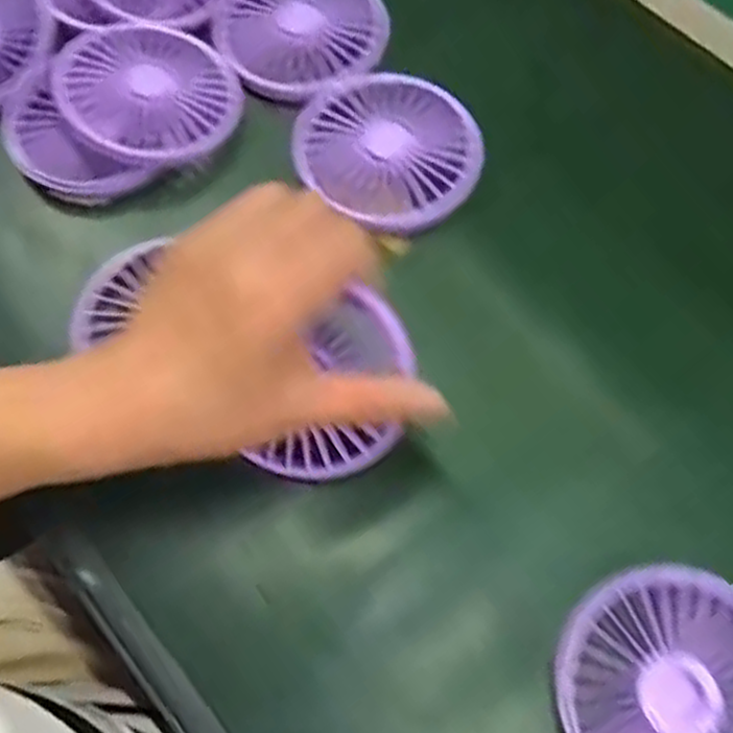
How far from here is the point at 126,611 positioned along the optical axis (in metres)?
0.33

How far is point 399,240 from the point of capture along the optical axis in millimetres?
400

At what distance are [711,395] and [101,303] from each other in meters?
0.28

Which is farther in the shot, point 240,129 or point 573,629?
point 240,129

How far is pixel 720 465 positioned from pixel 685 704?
0.413ft

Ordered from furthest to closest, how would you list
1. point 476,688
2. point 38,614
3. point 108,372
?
point 38,614 > point 476,688 > point 108,372

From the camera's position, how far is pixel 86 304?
370 mm

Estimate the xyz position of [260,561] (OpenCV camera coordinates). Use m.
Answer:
(-0.045, 0.083, 0.351)

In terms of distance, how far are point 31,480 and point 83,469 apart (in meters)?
0.02

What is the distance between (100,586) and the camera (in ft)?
1.09

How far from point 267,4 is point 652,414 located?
28.9cm

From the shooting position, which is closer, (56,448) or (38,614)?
(56,448)

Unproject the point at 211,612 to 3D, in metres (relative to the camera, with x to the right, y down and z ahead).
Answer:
(-0.065, 0.103, 0.344)

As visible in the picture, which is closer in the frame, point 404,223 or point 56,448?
point 56,448

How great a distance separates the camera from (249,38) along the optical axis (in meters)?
0.44

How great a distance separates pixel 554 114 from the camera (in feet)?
1.54

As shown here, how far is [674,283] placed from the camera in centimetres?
39.5

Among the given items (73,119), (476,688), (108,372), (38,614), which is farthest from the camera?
(38,614)

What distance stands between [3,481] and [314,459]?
0.397 ft

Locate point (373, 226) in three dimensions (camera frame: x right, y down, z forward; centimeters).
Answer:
(0.3, -6.6, 39.2)

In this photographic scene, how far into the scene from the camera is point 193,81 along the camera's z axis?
41.1cm

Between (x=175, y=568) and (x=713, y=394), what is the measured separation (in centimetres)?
25.8

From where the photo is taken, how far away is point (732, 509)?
39.1 centimetres
